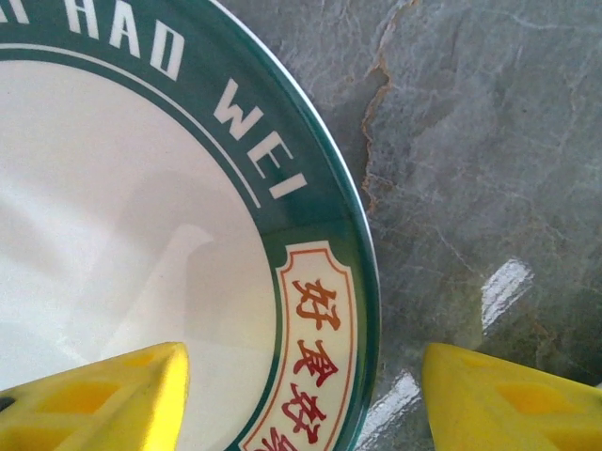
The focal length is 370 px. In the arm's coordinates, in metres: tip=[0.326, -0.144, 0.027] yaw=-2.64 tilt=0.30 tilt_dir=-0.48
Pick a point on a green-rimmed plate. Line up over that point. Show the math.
Green-rimmed plate: at (141, 235)
Going straight down, the gripper lands at: (306, 359)
Error right in the picture ≈ -0.049 m
Error up in the picture ≈ 0.028 m
Picture right, in the arm's axes = (cos(yaw), sin(yaw)) = (cos(-2.64), sin(-2.64)) = (-0.877, -0.481)
Picture up, in the arm's axes = (-sin(yaw), cos(yaw)) = (0.481, -0.877)
Move = error right · picture right + error up · picture up = -0.049 · (-0.877, -0.481) + 0.028 · (0.481, -0.877) = (0.056, -0.001) m
Target = tip + move = (0.326, -0.144) + (0.056, -0.001) = (0.382, -0.145) m
Distance to move = √(0.056² + (-0.001)²) = 0.056 m
Lined up before the move (within 0.02 m)? 0.056 ≥ 0.02, so no
